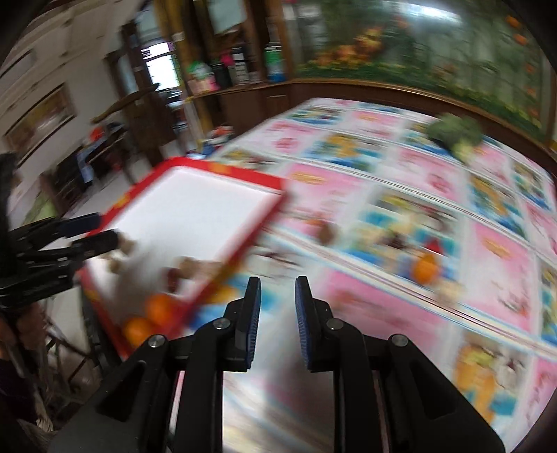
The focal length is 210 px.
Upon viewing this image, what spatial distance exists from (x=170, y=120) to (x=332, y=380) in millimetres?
3949

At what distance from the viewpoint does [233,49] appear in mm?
1294

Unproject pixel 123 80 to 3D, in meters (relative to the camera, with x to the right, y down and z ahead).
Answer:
(-3.100, -3.035, 2.688)

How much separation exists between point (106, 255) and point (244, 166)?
0.885 ft

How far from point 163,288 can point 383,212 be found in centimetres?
26.4

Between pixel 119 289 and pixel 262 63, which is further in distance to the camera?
pixel 262 63

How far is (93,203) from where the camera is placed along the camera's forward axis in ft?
7.764

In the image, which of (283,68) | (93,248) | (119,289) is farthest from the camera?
(283,68)

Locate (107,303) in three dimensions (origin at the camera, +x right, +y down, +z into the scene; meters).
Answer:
(-0.212, 0.093, 0.195)

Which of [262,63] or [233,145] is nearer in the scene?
[233,145]

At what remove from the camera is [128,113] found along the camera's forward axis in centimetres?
81.8

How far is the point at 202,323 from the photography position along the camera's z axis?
0.176 m

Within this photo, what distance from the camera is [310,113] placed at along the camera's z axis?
0.500 m

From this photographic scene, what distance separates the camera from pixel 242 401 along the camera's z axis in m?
0.123

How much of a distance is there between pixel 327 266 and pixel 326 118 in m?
0.413

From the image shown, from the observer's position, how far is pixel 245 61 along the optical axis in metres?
1.384

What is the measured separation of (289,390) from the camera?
12.7 centimetres

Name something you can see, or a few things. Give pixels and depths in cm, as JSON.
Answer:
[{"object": "tray", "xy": [191, 209], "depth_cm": 28.5}]
